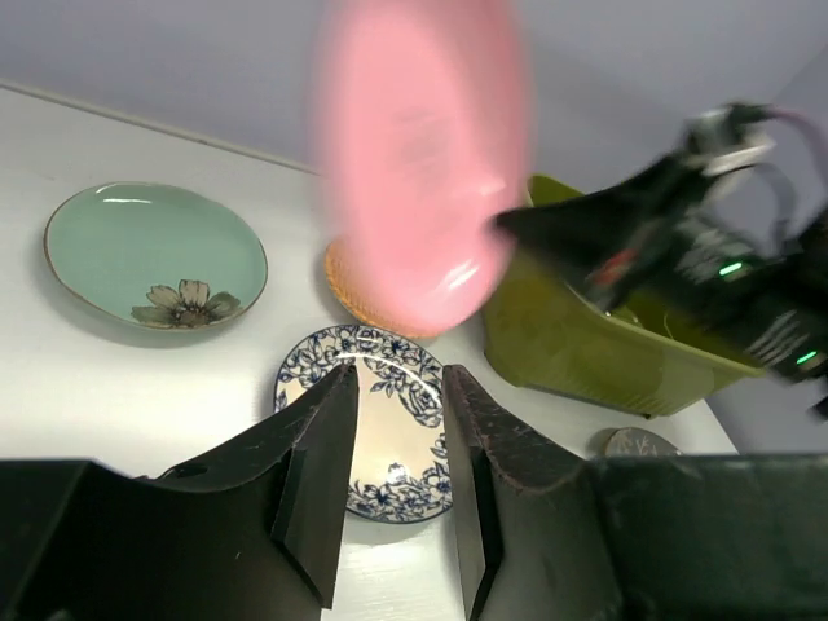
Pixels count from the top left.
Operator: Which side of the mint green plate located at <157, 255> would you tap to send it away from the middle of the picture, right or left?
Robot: Right.
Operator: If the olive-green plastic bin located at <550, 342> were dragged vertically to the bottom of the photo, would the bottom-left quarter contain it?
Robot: No.
